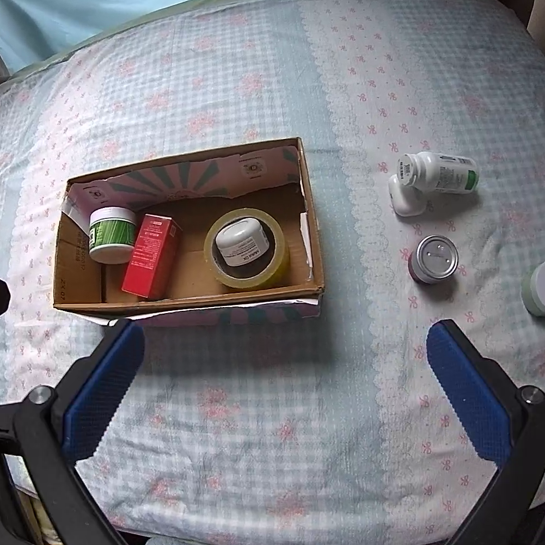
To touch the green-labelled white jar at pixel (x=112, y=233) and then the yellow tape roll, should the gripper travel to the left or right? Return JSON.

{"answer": "right"}

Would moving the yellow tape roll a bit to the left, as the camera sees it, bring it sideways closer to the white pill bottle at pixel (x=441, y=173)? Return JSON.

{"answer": "no"}

